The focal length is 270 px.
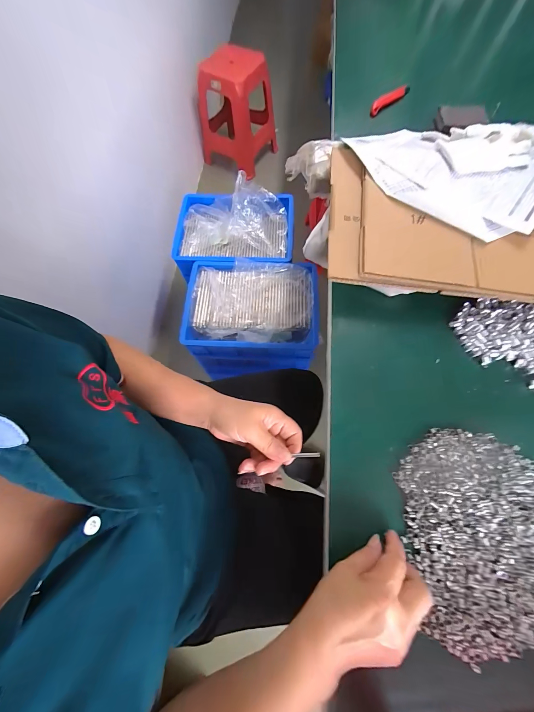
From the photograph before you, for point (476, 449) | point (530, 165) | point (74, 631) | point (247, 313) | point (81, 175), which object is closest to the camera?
point (74, 631)

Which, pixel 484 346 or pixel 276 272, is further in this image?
pixel 276 272

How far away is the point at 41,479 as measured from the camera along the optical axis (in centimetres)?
15.1

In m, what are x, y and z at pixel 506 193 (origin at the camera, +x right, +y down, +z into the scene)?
(0.390, -0.265, 0.436)

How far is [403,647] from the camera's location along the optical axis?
9.46 inches

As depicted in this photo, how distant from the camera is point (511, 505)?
32.8cm

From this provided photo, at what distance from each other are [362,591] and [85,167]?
4.327 feet

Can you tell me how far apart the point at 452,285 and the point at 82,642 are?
52.6 cm

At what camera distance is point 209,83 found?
4.709ft

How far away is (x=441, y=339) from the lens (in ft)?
1.384

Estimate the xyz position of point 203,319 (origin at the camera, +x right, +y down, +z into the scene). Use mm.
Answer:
(-198, -115, 840)

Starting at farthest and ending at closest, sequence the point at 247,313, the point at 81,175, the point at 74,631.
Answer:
the point at 81,175 > the point at 247,313 > the point at 74,631

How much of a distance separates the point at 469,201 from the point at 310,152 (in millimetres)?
298

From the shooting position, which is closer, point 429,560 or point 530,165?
point 429,560

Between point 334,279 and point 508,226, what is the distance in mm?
286

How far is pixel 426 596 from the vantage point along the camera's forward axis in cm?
26.0

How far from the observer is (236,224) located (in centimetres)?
86.7

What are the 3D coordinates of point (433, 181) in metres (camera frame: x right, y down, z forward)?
(0.278, -0.291, 0.446)

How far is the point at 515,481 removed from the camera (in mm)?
336

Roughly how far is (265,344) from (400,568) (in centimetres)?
59.0

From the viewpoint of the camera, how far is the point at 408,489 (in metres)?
0.340

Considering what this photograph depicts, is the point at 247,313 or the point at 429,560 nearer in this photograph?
the point at 429,560

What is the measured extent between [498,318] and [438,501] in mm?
294
